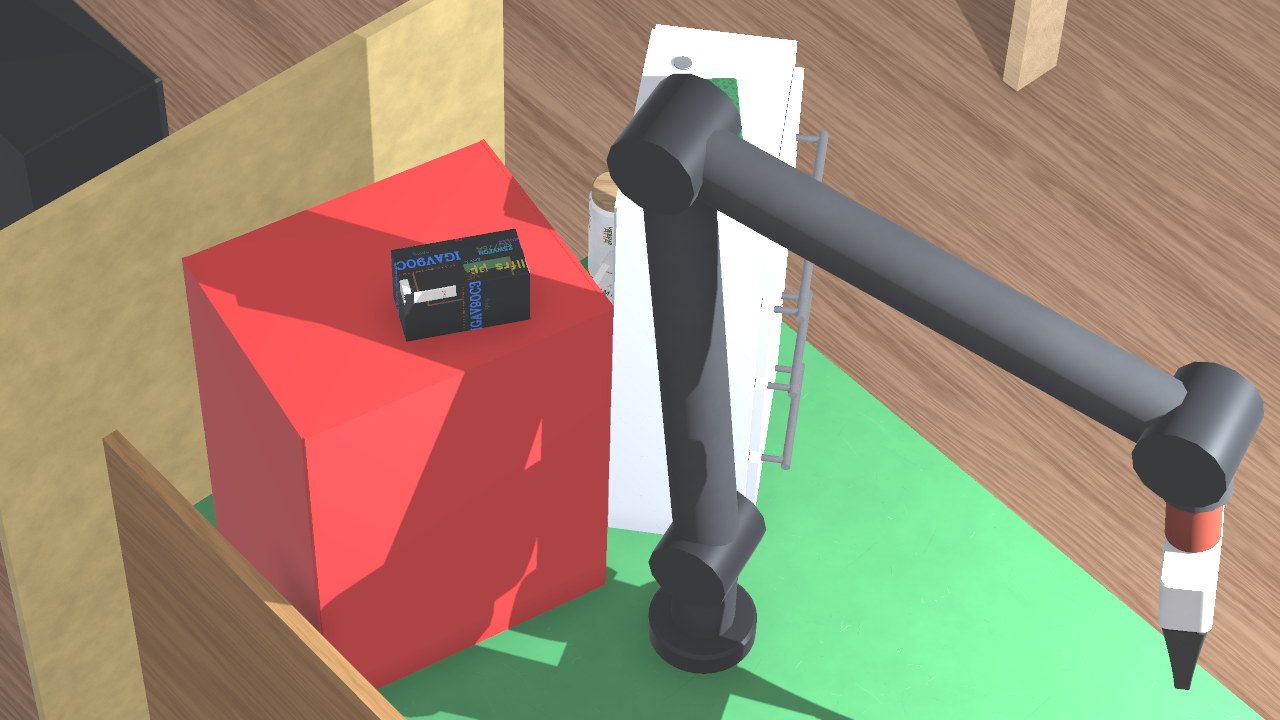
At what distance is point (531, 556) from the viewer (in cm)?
341.0

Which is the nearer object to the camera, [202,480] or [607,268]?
[607,268]

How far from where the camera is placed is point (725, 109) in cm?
292.6

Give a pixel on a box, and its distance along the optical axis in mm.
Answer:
(461, 284), 3090 mm

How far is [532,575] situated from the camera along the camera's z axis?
3.438 metres

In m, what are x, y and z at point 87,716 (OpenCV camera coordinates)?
(-0.779, 0.503, 4.298)

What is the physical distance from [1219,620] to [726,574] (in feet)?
5.240

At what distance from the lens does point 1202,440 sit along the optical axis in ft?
9.238

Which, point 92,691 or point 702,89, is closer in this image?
point 702,89

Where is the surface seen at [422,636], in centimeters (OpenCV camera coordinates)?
(-24.3, 30.9, 340.4)

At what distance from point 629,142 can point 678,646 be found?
2.505 feet

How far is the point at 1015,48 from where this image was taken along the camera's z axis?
5.381m

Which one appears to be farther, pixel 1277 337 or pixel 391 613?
pixel 1277 337

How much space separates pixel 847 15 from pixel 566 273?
2.468 meters

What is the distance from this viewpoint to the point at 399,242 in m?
3.224

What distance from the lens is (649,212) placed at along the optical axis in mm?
2975

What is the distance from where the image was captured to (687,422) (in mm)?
3173

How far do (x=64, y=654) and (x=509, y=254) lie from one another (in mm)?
1336
